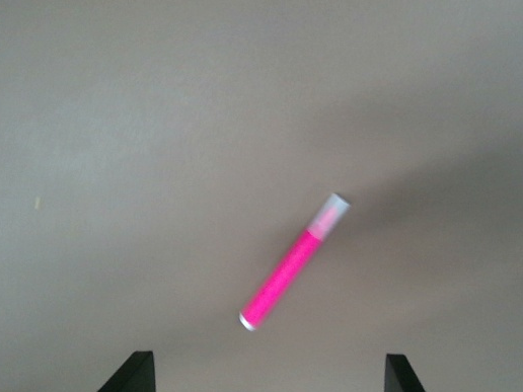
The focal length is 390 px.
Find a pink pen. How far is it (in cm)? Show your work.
Pixel: (262, 304)
Edge pixels: (245, 325), (342, 200)
Size in the image = sqrt((342 - 245)**2 + (325 - 200)**2) = 158 px
Physical size ~ 13.5 cm
Distance from the camera = focal length * physical size / size in the image = 390 * 13.5 / 158 = 33.3 cm
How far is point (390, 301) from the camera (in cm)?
33.3
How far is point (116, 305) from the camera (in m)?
0.33
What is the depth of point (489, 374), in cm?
35.4
